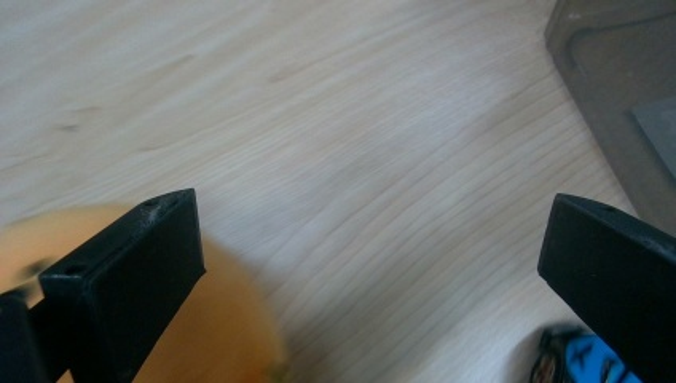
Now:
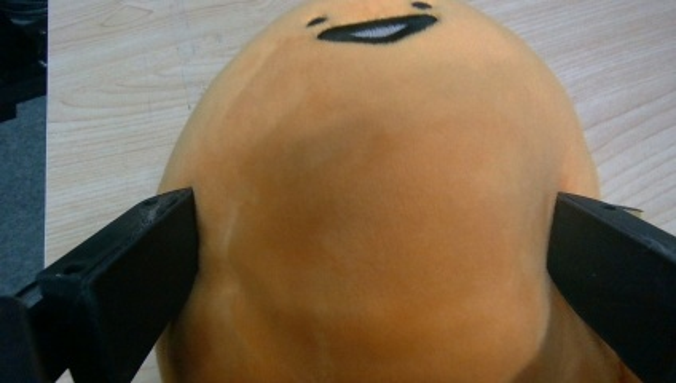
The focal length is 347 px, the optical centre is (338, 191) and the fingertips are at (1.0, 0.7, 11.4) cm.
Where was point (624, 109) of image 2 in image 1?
[374, 196]
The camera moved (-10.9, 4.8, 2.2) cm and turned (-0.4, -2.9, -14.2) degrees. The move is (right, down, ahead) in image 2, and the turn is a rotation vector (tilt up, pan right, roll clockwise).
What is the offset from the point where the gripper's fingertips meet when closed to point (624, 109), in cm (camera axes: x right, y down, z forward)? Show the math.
Match in image 1: (374, 196)
Lens distortion: small
Corrected for the turn = (374, 196) rotated by (0.4, 2.9, 14.2) degrees = (390, 205)
Disparity in x = 390 − 624 = -234 px
Pixels from centre = 390 − 338 = 52 px
Depth = (focal length × move right − pixels from centre × move ahead) ÷ disparity = (347 × (-10.9) − 52 × 2.2) ÷ (-234) = (-3782.3 − 114.4) ÷ (-234) = -3896.7 ÷ (-234) = 16.7 cm
Right of the camera = (x − centre x) × depth ÷ focal length = (624 − 338) × 16.7 ÷ 347 = 13.8 cm
Down from the camera = (y − centre y) × depth ÷ focal length = (109 − 191) × 16.7 ÷ 347 = -3.9 cm
Offset = (right, down, depth) − fingertips = (13.8, -3.9, 16.7) − (1.0, 0.7, 11.4) = (12.8, -4.6, 5.3) cm
Between the fingers? no
